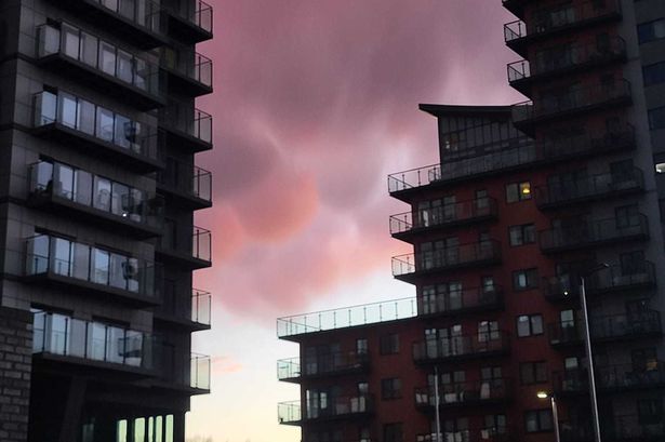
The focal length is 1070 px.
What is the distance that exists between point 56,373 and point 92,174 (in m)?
10.6

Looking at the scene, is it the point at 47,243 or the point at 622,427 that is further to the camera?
the point at 622,427

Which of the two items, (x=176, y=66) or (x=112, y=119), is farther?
(x=176, y=66)

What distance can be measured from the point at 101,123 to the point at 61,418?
1535 cm

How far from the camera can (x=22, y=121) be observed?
171 ft

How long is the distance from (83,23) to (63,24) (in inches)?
107

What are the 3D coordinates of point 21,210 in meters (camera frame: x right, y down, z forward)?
(-14.95, -0.52, 51.47)

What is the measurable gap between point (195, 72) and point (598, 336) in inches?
1395

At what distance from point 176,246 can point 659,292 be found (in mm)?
36356

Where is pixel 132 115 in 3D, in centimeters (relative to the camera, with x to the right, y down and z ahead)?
(-1104, -585, 5916)

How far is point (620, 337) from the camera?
256 ft

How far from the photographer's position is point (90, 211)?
177 ft

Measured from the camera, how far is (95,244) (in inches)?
2180

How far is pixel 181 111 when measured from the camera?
6731cm

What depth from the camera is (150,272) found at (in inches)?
2275

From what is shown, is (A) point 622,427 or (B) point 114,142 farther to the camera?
(A) point 622,427

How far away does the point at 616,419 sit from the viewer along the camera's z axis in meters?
77.9

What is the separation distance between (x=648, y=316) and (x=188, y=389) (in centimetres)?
3572

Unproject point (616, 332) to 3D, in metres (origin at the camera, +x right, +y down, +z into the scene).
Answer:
(20.91, 8.19, 78.81)

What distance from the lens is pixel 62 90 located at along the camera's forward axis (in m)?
54.3

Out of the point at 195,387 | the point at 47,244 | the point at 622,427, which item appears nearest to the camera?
the point at 47,244

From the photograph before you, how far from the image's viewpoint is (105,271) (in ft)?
179

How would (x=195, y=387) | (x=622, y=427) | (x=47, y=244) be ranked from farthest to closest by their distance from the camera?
(x=622, y=427), (x=195, y=387), (x=47, y=244)
